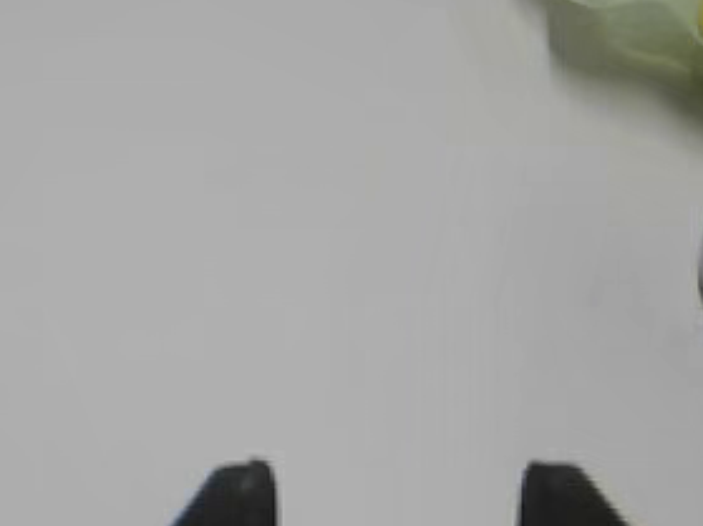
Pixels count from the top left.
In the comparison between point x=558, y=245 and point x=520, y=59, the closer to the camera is point x=558, y=245.
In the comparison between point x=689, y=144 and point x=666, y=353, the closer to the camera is point x=666, y=353.
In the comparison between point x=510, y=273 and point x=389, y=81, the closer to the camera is point x=510, y=273.
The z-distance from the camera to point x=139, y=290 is 452 mm.
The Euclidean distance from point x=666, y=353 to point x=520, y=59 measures 165 mm.
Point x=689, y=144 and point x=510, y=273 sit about 106 mm from each other.
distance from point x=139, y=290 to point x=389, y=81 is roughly 151 mm
